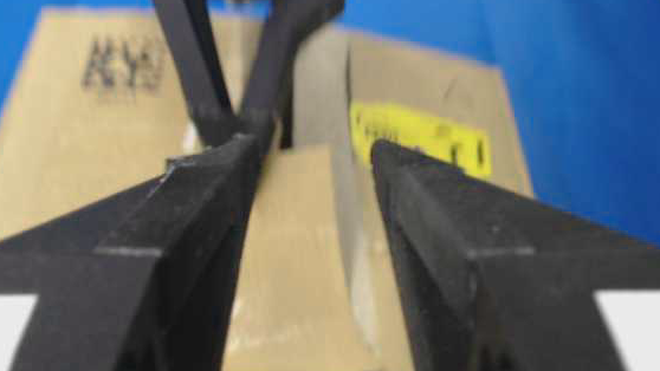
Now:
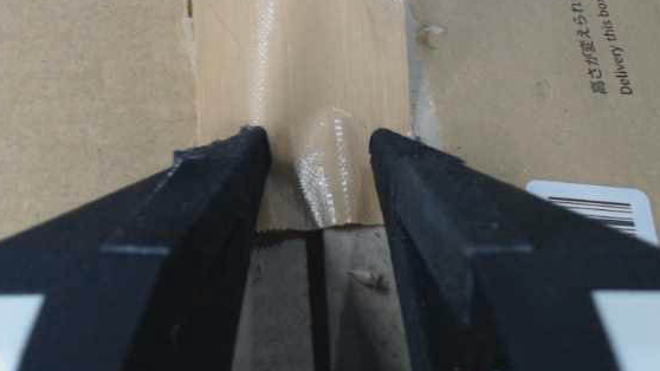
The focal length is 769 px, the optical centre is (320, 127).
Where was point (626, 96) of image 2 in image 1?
hidden
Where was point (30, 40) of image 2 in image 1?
hidden
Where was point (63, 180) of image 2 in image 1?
hidden
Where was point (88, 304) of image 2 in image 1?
on the gripper
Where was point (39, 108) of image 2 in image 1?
hidden
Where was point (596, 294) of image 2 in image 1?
on the gripper
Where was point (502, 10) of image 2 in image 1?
hidden
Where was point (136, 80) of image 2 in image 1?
hidden
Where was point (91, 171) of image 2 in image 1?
hidden
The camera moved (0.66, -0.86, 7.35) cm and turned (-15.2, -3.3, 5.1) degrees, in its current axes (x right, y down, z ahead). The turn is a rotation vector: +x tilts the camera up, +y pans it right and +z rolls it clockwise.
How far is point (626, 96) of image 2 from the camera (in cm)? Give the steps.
In image 1: hidden, so can't triangulate
Depth ≈ 19.8 cm
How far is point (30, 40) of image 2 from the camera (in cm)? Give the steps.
In image 1: hidden, so can't triangulate
Depth ≈ 18.8 cm
